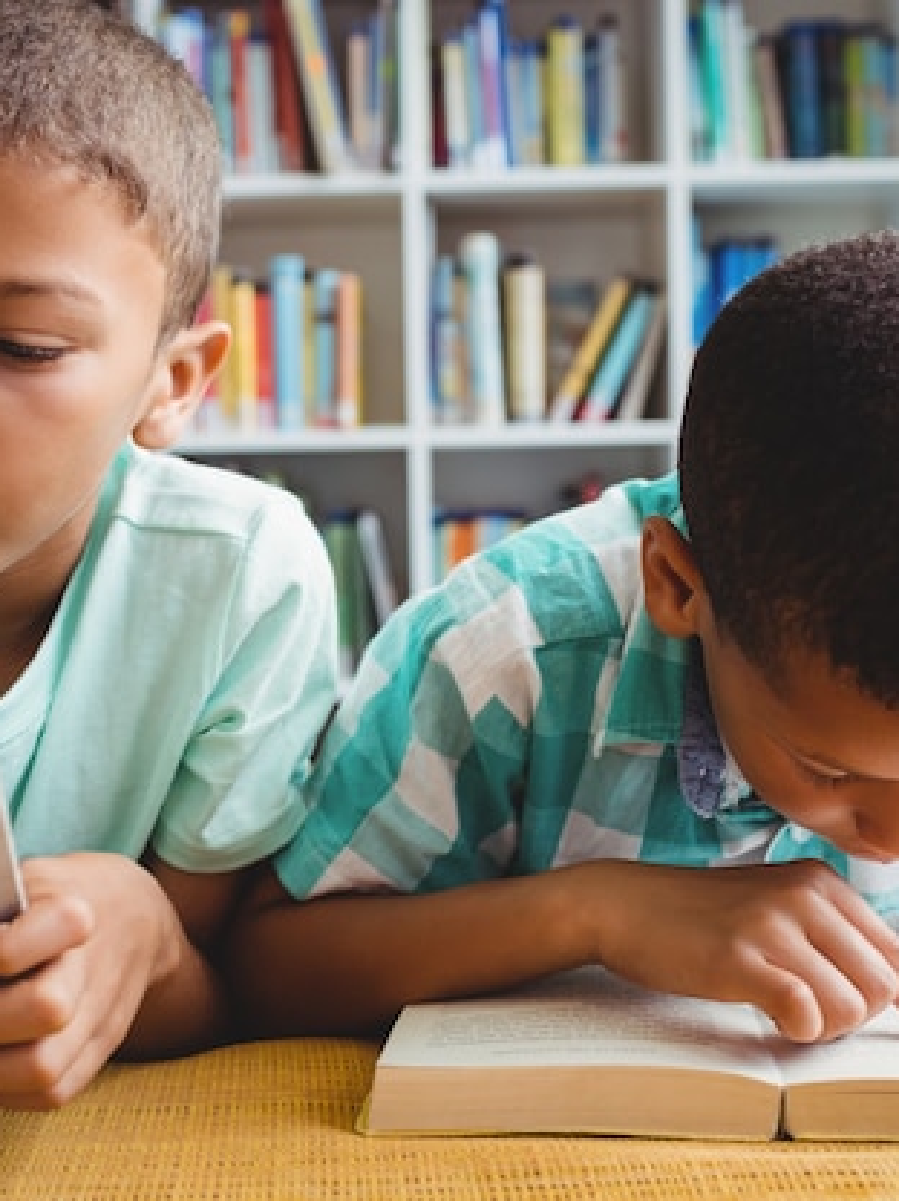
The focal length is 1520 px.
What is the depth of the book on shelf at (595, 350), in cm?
268.4
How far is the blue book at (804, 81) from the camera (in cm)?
268.4
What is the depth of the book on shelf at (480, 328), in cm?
264.3
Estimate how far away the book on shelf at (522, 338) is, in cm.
266.8
